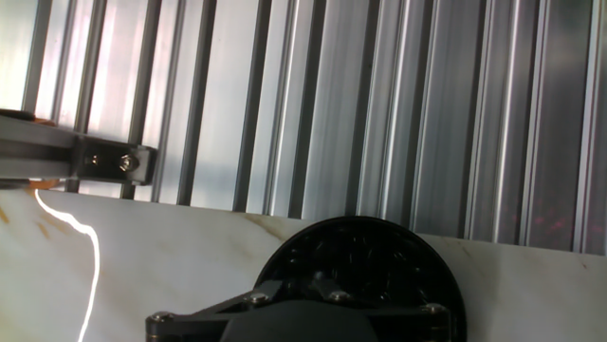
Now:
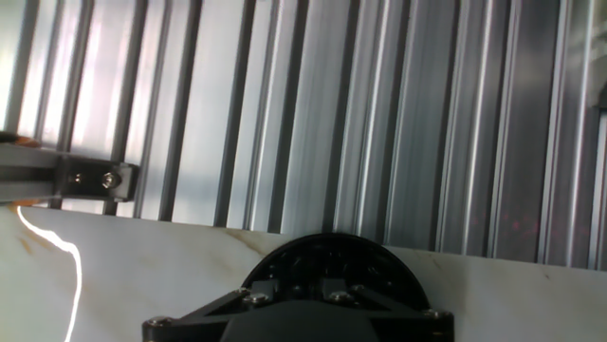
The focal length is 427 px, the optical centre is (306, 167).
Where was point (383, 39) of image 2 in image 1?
[408, 18]
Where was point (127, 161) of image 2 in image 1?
[145, 144]
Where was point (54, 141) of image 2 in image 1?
[71, 123]
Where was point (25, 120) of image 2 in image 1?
[41, 100]
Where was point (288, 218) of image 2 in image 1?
[309, 203]
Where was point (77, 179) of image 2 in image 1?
[94, 160]
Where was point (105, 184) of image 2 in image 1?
[123, 167]
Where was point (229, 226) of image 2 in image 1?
[248, 211]
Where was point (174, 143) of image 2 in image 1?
[193, 127]
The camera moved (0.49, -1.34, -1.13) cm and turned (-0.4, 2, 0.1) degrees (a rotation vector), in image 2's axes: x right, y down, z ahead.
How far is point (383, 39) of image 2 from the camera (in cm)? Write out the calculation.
In image 1: (408, 18)
Lens distortion: small
Corrected for the turn = (408, 18) rotated by (0.4, -2, -0.1) degrees = (392, 16)
Disparity in y = 16 - 39 = -23 px
Pixels from centre = 16 - 167 = -151 px
Depth = (focal length · move down - pixels from centre · move ahead) / disparity = (427 · (-1.34) - (-151) · (-1.13)) / (-23) = (-572.18 - 170.63) / (-23) = -742.81 / (-23) = 32.3 cm
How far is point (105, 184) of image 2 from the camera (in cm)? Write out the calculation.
In image 1: (123, 167)
Lens distortion: small
Corrected for the turn = (123, 167) rotated by (0.4, -2, -0.1) degrees = (105, 164)
Disparity in y = 164 - 184 = -20 px
Pixels from centre = 164 - 167 = -3 px
Depth = (focal length · move down - pixels from centre · move ahead) / disparity = (427 · (-1.34) - (-3) · (-1.13)) / (-20) = (-572.18 - 3.39) / (-20) = -575.57 / (-20) = 28.8 cm
